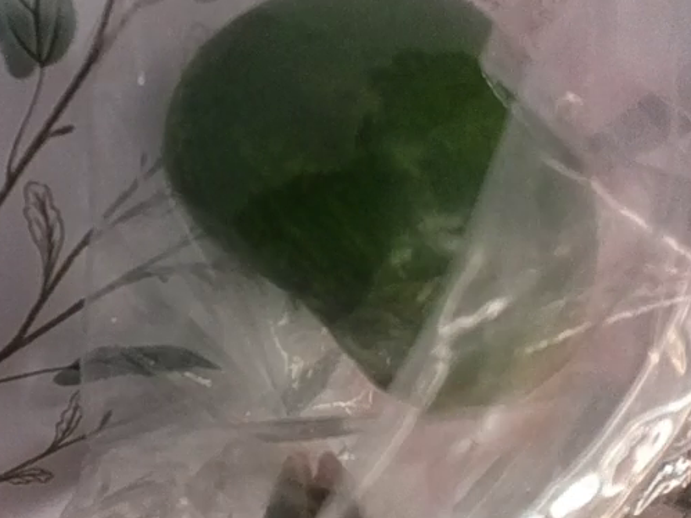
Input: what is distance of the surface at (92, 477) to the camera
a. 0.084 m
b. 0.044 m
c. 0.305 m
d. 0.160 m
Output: a.
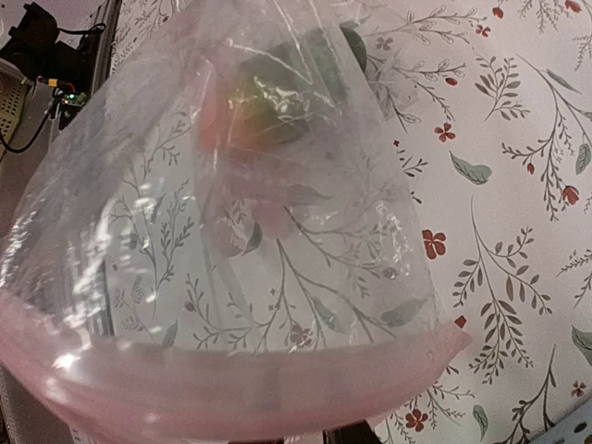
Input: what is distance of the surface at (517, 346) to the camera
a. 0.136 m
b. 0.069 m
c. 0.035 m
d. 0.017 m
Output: a.
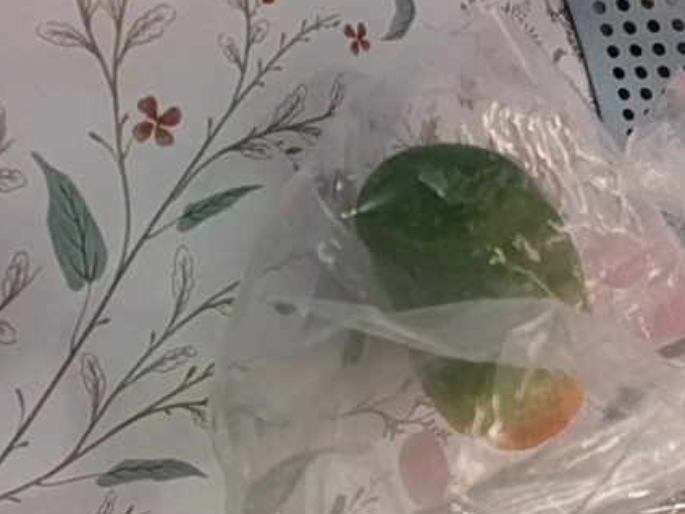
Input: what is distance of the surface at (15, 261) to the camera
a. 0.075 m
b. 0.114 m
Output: b.
